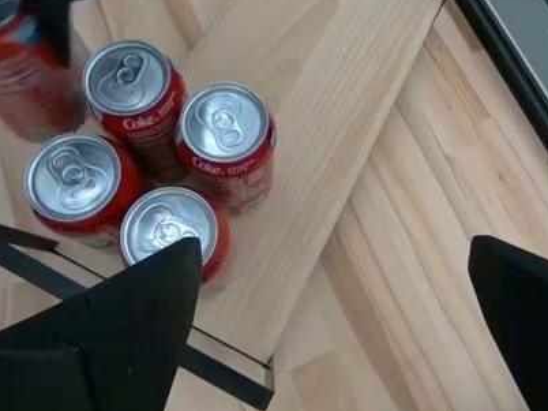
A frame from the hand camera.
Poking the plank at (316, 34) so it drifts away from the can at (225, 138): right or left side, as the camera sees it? Left.
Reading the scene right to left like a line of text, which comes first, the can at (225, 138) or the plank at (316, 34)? The plank.
